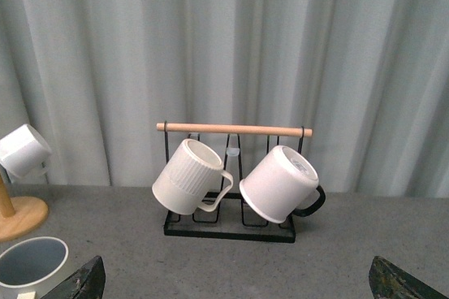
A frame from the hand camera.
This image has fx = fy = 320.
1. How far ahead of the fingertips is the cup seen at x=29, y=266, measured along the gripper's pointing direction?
Approximately 22.7 centimeters.
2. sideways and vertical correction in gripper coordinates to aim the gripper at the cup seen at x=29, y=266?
Left 22.9 centimeters / down 21.3 centimeters.
